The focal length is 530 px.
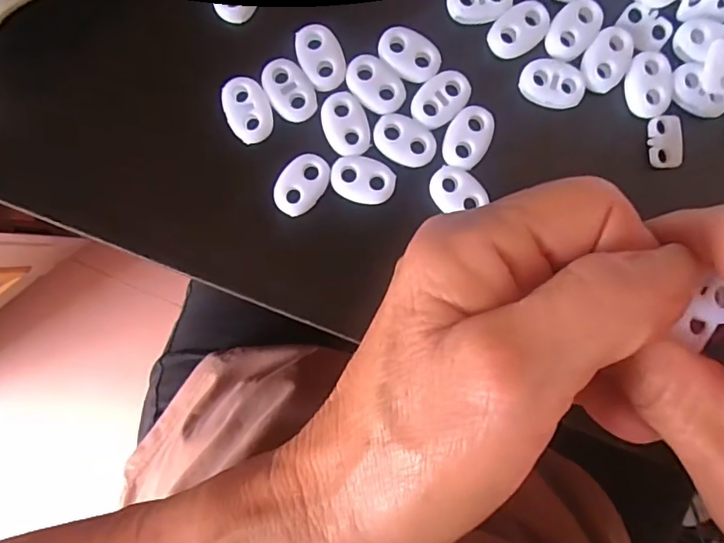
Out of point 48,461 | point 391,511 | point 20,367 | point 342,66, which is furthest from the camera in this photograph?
point 48,461

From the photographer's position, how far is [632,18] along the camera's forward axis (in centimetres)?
18.8

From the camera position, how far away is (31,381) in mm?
1079

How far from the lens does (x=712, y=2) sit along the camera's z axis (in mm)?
184

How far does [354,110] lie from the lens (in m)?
0.183

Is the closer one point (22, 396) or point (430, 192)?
point (430, 192)

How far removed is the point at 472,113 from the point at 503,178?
0.245 feet

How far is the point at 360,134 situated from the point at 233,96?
4.6cm

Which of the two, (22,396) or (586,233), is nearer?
(586,233)

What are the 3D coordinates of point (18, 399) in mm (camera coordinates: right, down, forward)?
(-701, 261, 1074)

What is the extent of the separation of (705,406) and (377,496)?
7.8cm

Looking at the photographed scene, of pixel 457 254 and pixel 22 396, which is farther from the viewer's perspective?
pixel 22 396

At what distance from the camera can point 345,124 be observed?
0.600 ft

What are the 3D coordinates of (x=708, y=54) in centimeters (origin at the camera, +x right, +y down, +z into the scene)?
(12.0, -7.5, 18.2)

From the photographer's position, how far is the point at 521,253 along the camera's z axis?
123mm

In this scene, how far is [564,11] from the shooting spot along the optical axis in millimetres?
184

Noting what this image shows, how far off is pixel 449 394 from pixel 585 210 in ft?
0.189

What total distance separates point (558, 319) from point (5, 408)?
49.11 inches

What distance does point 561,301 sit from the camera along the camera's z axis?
0.108m

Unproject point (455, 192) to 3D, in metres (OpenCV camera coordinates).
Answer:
(0.033, -0.028, 0.184)

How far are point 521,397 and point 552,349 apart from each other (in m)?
0.012

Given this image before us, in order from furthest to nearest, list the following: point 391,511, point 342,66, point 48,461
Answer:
point 48,461 > point 342,66 > point 391,511

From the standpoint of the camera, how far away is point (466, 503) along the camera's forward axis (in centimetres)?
10.8
